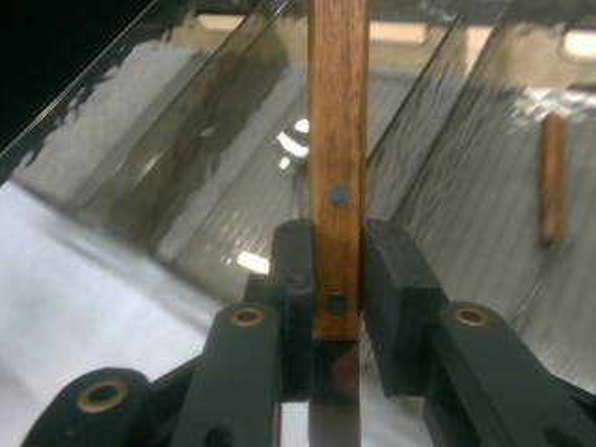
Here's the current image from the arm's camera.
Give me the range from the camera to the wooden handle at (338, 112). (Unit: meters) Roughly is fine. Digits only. 0.09
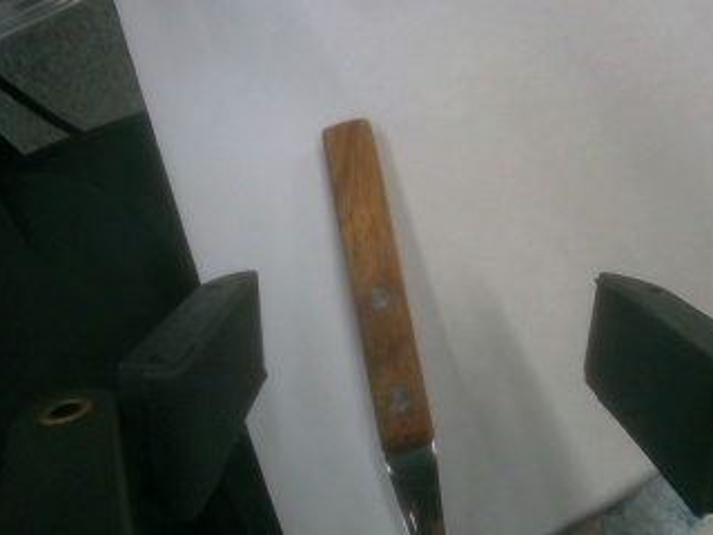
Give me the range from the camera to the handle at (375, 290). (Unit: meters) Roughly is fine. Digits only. 0.13
